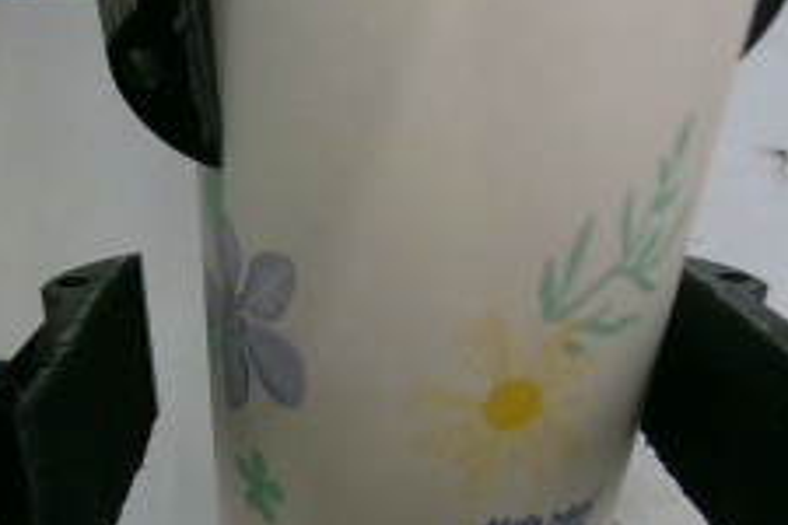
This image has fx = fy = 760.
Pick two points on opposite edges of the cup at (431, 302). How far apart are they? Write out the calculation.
Physical size ≈ 4.5 cm
Endpoints: (208, 302), (670, 302)
Apparent size = 670 - 208 = 462 px
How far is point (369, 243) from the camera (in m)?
0.06
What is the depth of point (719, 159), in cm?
24.4
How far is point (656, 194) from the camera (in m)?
0.06
